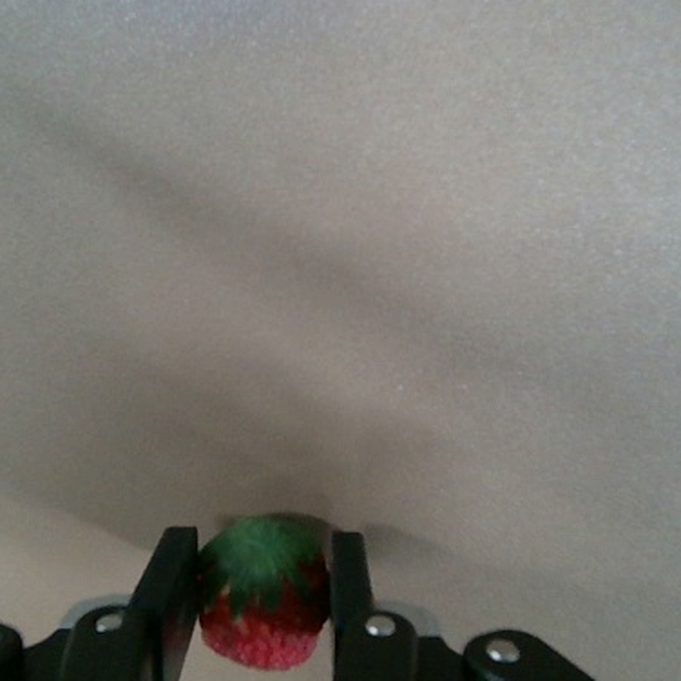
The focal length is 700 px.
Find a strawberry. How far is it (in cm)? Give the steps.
Location: (261, 573)
Endpoints: (263, 517), (263, 669)
Apparent span = 669 - 517 = 152 px
Physical span ≈ 3.1 cm
Depth = focal length * physical span / apparent span = 700 * 3.1 / 152 = 14.3 cm
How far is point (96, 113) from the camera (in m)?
0.143
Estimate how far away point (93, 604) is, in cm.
18.0
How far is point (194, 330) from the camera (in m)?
0.154
